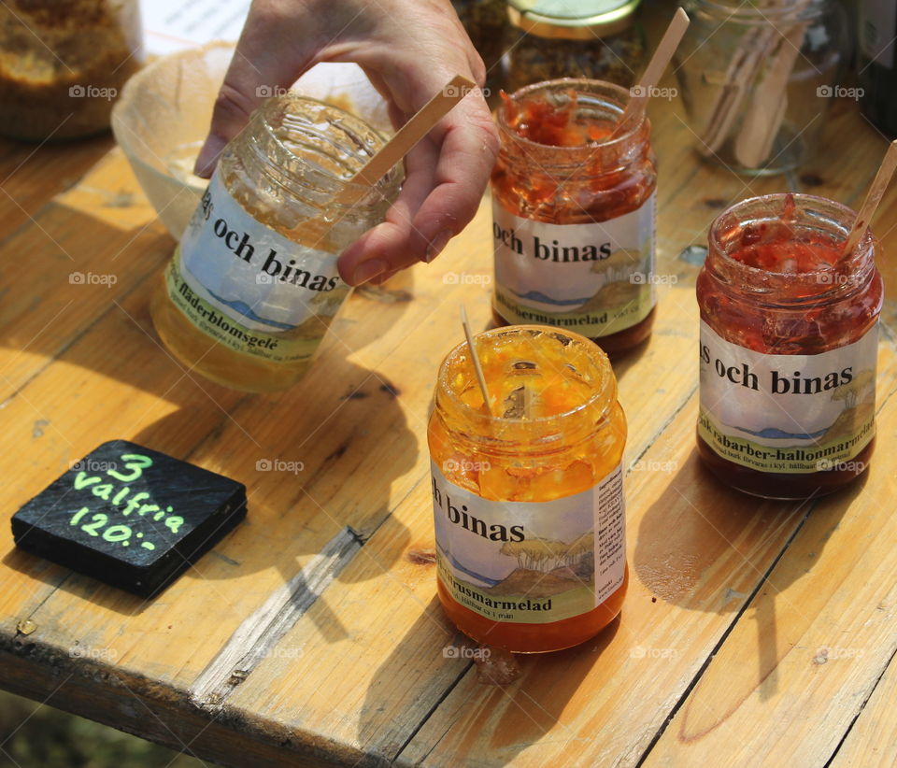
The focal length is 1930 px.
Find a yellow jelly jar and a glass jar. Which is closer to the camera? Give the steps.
Yellow jelly jar: at (271, 245), depth: about 75.0 cm
Glass jar: at (529, 489), depth: about 65.1 cm
Depths: 65.1 < 75.0
Closer to the camera: glass jar
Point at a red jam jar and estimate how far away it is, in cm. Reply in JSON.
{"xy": [787, 348], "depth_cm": 69.9}
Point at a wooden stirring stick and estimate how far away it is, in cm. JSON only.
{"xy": [405, 140], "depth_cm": 71.1}
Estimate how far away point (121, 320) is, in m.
0.867
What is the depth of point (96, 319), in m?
0.868
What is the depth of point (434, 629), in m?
0.707
